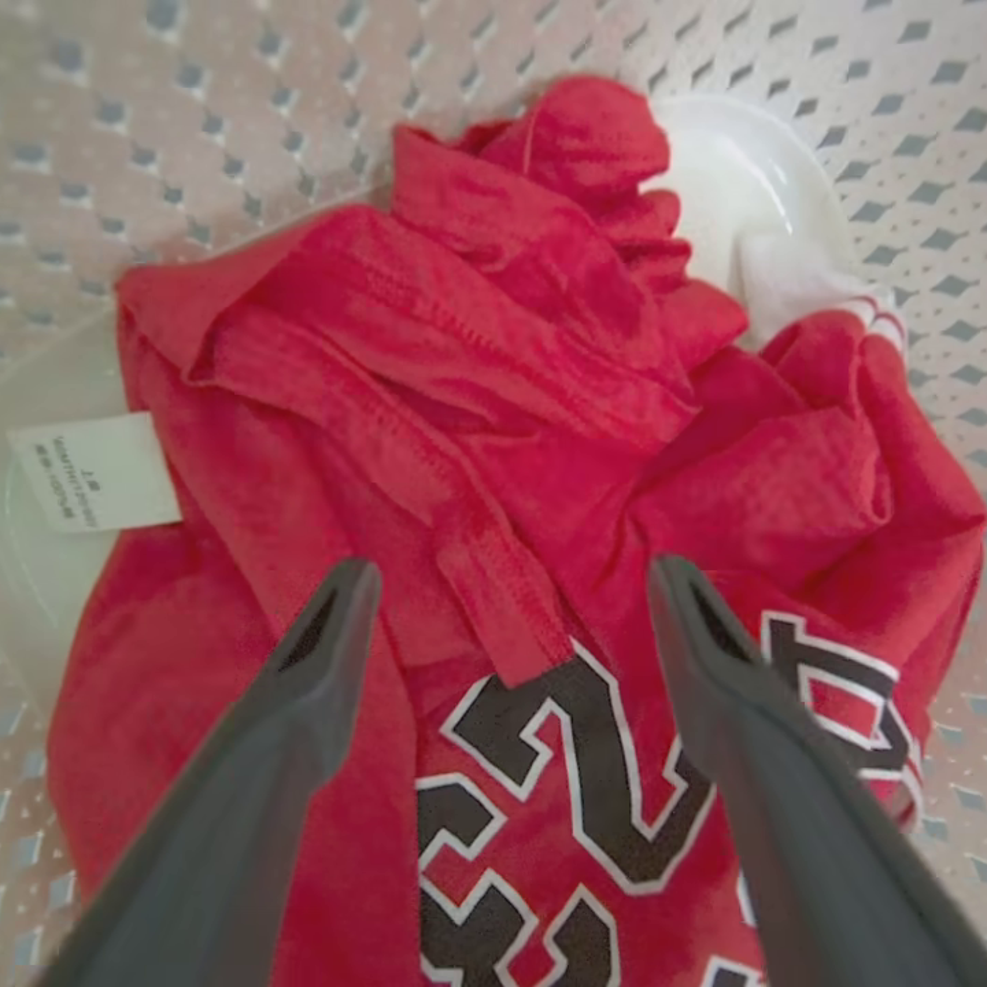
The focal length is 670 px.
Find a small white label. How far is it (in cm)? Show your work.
Pixel: (92, 461)
Endpoints: (87, 421), (102, 529)
Apparent size = sqrt((102 - 87)**2 + (529 - 421)**2) = 109 px
True size ~ 2.6 cm
Depth = focal length * true size / apparent size = 670 * 2.6 / 109 = 16.0 cm
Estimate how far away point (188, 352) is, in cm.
13.3
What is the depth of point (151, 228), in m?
0.134
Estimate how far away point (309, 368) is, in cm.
13.6
